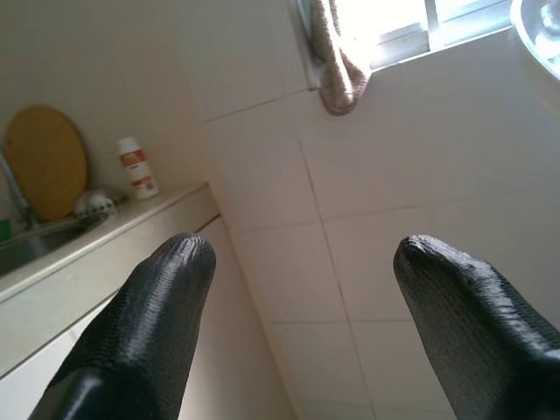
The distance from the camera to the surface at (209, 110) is 76.8cm.
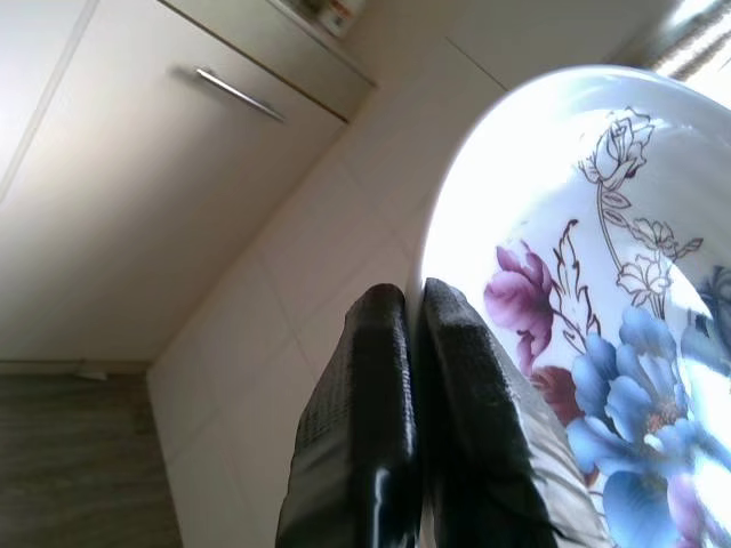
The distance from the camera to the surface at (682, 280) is 15.1cm.
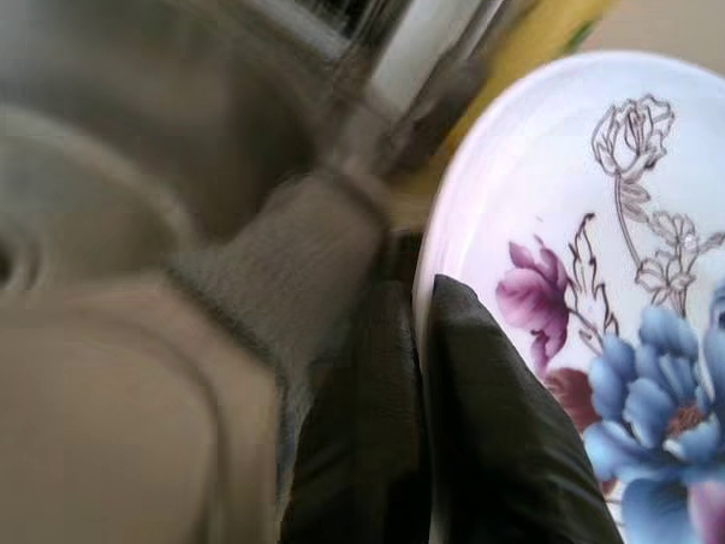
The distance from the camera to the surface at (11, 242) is 35.3cm.
